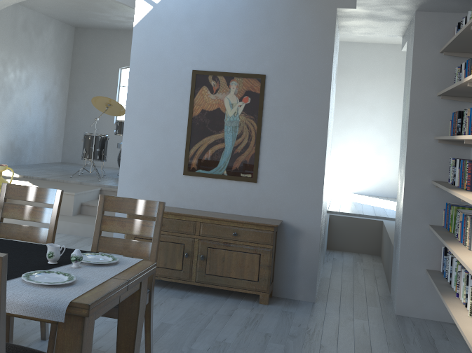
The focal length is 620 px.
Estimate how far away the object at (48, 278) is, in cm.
292.1
